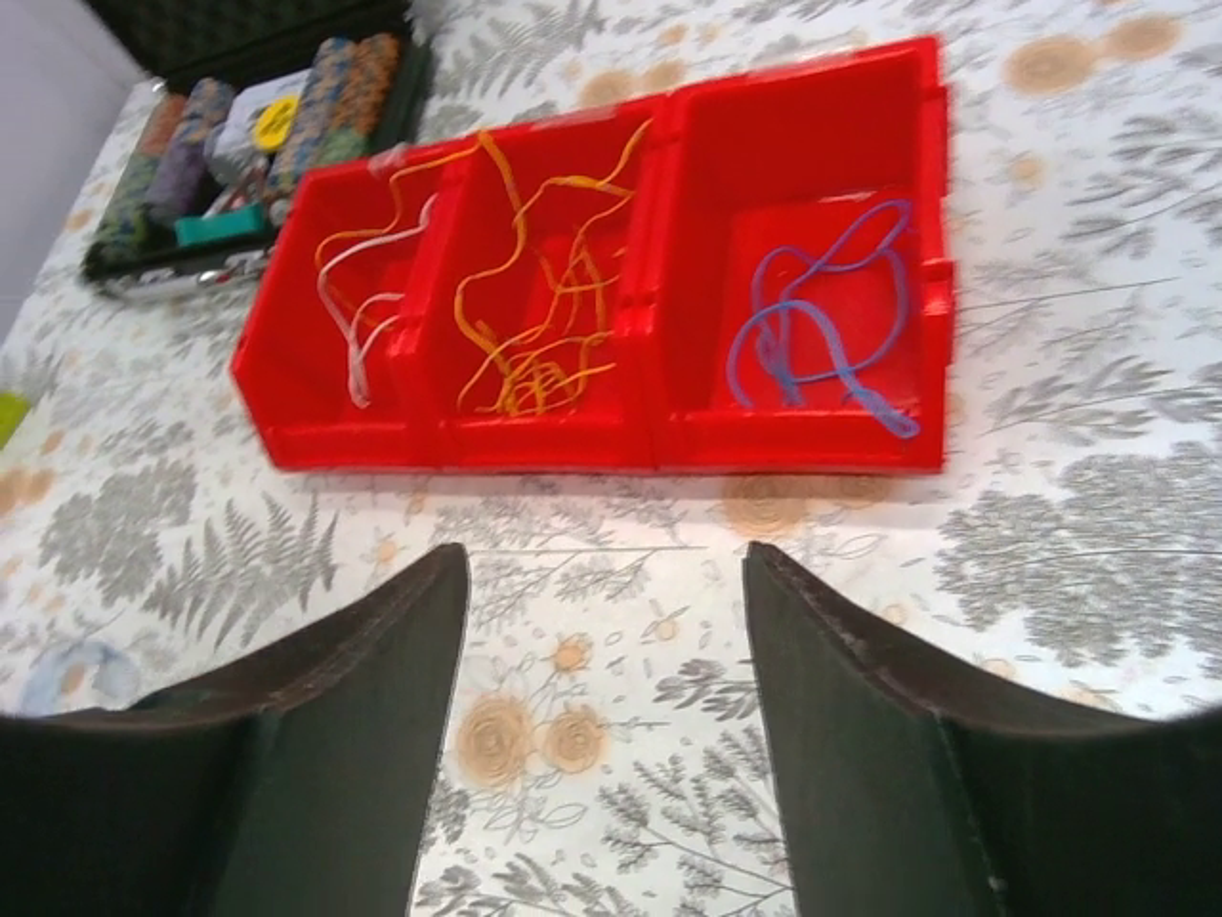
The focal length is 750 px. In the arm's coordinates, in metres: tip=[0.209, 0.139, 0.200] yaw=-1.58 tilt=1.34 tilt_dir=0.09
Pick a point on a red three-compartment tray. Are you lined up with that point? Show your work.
Red three-compartment tray: pixel (753, 163)
Spot straight below the gripper: (789, 697)
Offset right in the image ≈ 0.014 m (as if seen from straight overhead; perspective puts the point's pixel left of the landing spot)
Offset up in the image ≈ 0.256 m
Image right, in the arm's axes = (cos(yaw), sin(yaw)) = (cos(-1.58), sin(-1.58)) = (-0.009, -1.000)
Image up, in the arm's axes = (-sin(yaw), cos(yaw)) = (1.000, -0.009)
Move = offset right · image right + offset up · image up = 0.014 · (-0.009, -1.000) + 0.256 · (1.000, -0.009) = (0.256, -0.016) m
Goal = tip + move = (0.209, 0.139) + (0.256, -0.016) = (0.465, 0.123) m
Distance to move = √(0.256² + (-0.016)²) = 0.256 m
Lined up (within 0.02 m)? 0.256 ≥ 0.02, so no
